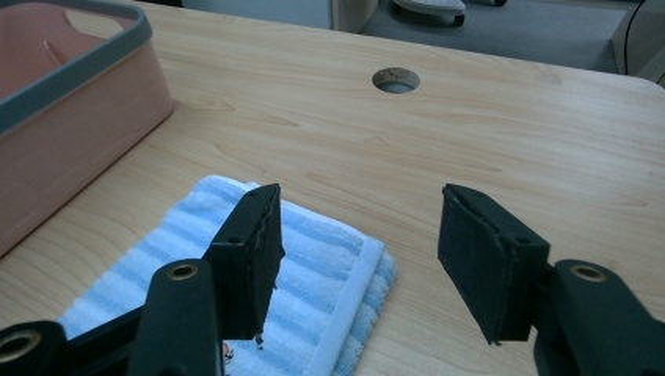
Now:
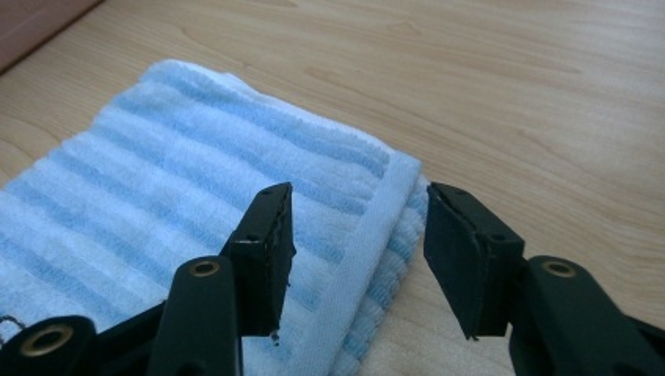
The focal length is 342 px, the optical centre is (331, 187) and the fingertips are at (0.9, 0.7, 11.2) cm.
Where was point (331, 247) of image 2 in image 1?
[326, 303]
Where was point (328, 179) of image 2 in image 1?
[323, 257]
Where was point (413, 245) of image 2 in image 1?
[381, 299]
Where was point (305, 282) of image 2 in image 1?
[309, 327]
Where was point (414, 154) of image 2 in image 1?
[382, 236]
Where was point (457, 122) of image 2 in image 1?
[413, 211]
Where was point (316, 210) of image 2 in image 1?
[316, 278]
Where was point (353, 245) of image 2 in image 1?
[341, 300]
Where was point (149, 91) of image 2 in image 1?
[201, 199]
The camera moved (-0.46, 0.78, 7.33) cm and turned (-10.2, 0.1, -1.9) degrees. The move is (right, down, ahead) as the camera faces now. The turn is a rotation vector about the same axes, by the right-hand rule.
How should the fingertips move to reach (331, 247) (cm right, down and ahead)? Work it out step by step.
In image 1: (326, 303)
Lens distortion: small
Corrected for the turn = (326, 303) rotated by (10.2, -0.1, 1.9) degrees = (323, 238)
Disparity in y = 238 - 247 = -9 px, too small to triangulate
Depth by eye ~ 12.2 cm
Right of the camera = (x - centre x) * depth / focal length = (331 - 331) * 12.2 / 342 = 0.0 cm
Down from the camera = (y - centre y) * depth / focal length = (247 - 187) * 12.2 / 342 = 2.1 cm
Offset = (right, down, depth) - fingertips = (0.0, 2.1, 12.2) - (0.9, 0.7, 11.2) = (-0.9, 1.4, 1.0) cm
Between the fingers? maybe
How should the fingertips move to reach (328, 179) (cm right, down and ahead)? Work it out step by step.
In image 1: (323, 257)
Lens distortion: small
Corrected for the turn = (323, 257) rotated by (10.2, -0.1, 1.9) degrees = (321, 195)
Disparity in y = 195 - 179 = 16 px
Pixels from centre = 195 - 187 = 8 px
Depth = (focal length * move down - pixels from centre * move ahead) / disparity = (342 * 0.78 - 8 * 7.33) / 16 = (266.76 - 58.64) / 16 = 208.12 / 16 = 13.0 cm
Right of the camera = (x - centre x) * depth / focal length = (328 - 331) * 13.0 / 342 = -0.1 cm
Down from the camera = (y - centre y) * depth / focal length = (179 - 187) * 13.0 / 342 = -0.3 cm
Offset = (right, down, depth) - fingertips = (-0.1, -0.3, 13.0) - (0.9, 0.7, 11.2) = (-1.0, -1.0, 1.8) cm
Between the fingers? no
